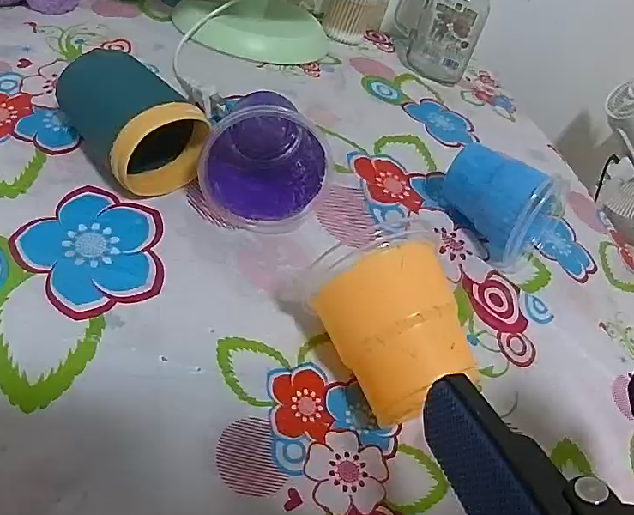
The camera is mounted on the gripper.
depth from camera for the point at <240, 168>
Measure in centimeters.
It's roughly 34.0 centimeters from the lens.
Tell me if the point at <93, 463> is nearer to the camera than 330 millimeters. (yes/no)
yes
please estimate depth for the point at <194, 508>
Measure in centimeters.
Somewhere near 19.5 centimeters.
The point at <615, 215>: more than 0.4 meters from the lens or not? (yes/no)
yes
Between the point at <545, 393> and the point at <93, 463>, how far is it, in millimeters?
Roughly 260 millimeters.
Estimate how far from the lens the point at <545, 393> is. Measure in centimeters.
Close to 30.4 centimeters.
